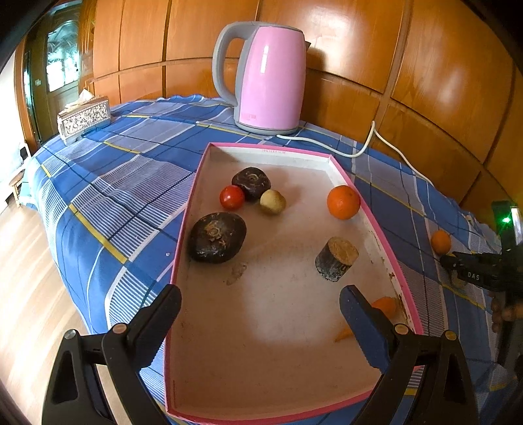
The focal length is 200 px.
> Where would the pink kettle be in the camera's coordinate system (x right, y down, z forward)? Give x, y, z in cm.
1.9, -26.2, 31.0
